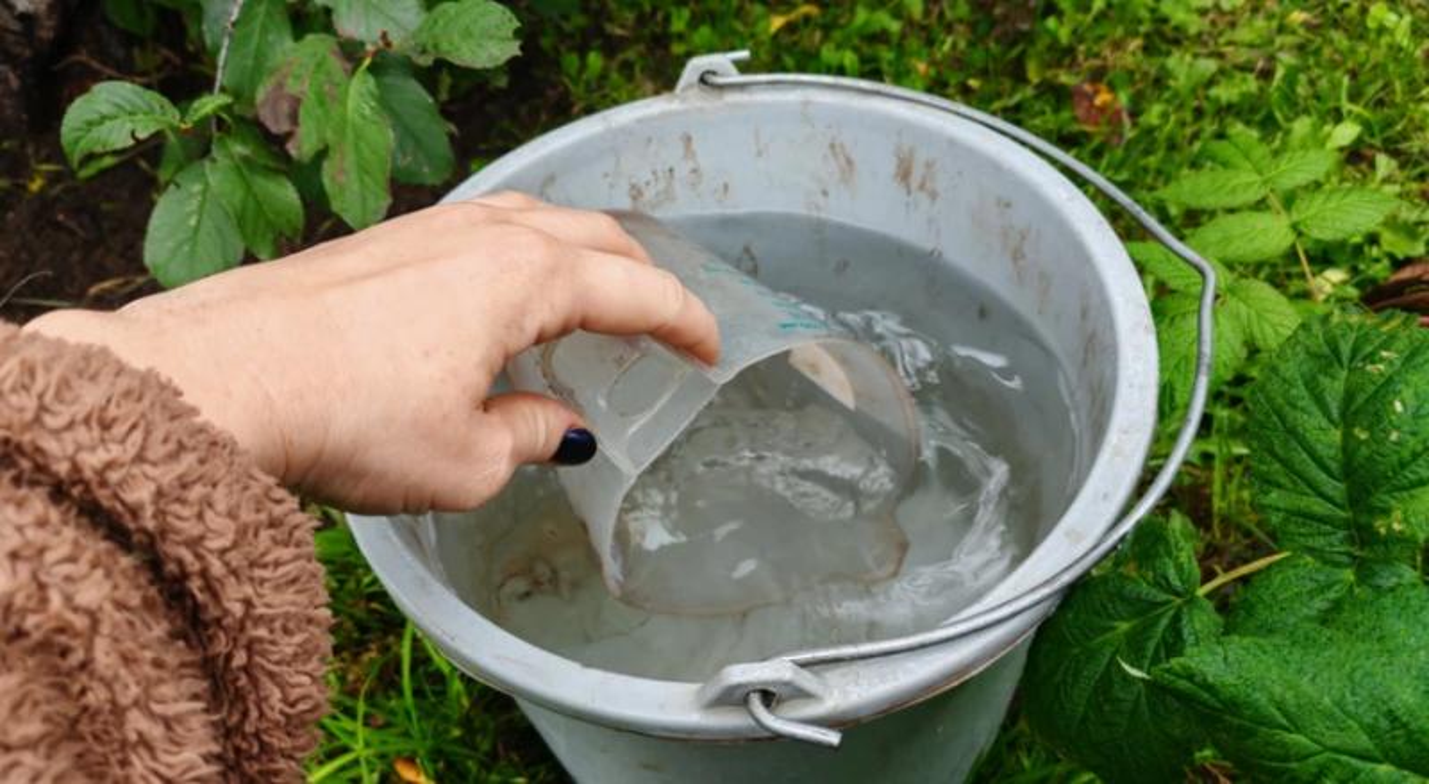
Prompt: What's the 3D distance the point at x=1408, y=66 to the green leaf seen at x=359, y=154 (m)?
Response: 0.637 m

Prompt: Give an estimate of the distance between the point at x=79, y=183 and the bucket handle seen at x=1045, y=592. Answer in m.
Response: 0.725 m

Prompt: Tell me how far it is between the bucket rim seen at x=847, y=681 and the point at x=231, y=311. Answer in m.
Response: 0.244 m

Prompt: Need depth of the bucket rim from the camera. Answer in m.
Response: 0.719 m

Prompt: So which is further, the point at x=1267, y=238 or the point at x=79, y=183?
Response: The point at x=79, y=183

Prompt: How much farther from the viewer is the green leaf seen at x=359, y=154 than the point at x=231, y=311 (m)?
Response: 0.219 m

